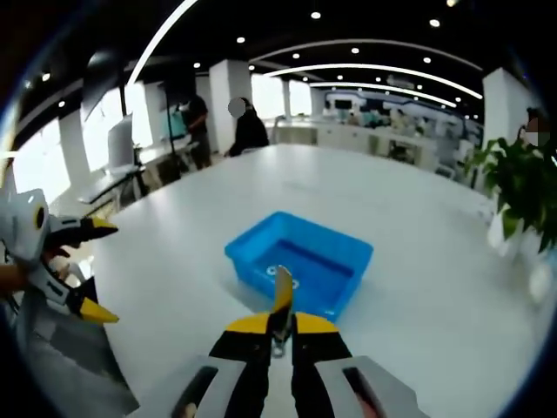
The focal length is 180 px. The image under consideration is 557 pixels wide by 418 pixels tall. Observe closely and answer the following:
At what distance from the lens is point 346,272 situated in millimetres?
255

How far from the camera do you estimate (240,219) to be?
0.398 metres

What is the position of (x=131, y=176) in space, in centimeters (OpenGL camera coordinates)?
(-58.3, 17.6, -53.0)

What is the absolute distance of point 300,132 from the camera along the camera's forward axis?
11.308ft

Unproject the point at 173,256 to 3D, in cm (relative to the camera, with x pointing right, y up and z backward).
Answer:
(-20.6, -6.7, -30.6)

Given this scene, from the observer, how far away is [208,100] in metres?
3.528

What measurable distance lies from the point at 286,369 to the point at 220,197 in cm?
46.0

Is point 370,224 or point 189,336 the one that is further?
point 370,224

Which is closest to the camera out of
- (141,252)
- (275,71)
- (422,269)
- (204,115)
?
(422,269)

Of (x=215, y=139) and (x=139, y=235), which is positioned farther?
(x=215, y=139)

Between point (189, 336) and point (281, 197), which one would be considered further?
point (281, 197)

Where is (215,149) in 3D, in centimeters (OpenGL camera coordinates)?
(-158.3, 173.7, -401.2)

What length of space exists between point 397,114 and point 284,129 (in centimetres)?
327.8

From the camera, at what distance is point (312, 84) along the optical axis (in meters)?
4.749

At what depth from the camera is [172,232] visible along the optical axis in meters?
0.374

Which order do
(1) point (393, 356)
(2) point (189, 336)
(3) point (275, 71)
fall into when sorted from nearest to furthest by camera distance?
(1) point (393, 356)
(2) point (189, 336)
(3) point (275, 71)

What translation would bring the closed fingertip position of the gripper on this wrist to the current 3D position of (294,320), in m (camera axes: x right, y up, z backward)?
(0.003, 0.007, 0.034)

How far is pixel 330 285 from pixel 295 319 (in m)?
0.164

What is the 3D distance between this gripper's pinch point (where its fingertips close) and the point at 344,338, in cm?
11.4

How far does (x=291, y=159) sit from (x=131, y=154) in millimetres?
687

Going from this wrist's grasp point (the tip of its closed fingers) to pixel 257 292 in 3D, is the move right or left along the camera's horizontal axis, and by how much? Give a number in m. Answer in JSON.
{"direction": "left", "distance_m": 0.037}

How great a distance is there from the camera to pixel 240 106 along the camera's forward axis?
4.982ft

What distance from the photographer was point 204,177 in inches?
26.91

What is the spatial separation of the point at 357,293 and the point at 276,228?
0.169m

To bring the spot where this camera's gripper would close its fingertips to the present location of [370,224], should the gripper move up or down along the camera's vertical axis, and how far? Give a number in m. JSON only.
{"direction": "up", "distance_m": 0.056}

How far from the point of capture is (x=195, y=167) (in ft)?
7.425

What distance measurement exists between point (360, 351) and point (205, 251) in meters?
0.295
